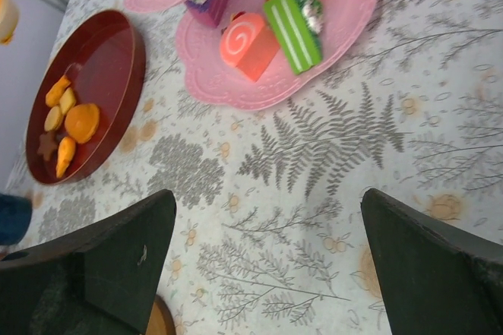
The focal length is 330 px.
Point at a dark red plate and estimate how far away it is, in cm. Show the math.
Pixel: (99, 59)
Edges: (51, 184), (122, 14)
Apparent size = sqrt((122 - 51)^2 + (184 - 14)^2) = 184 px
Actual size: about 29.1 cm
Distance = focal length * actual size / apparent size = 330 * 29.1 / 184 = 52.2 cm
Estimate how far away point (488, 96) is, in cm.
22.5
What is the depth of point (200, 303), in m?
0.309
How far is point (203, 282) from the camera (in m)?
0.313
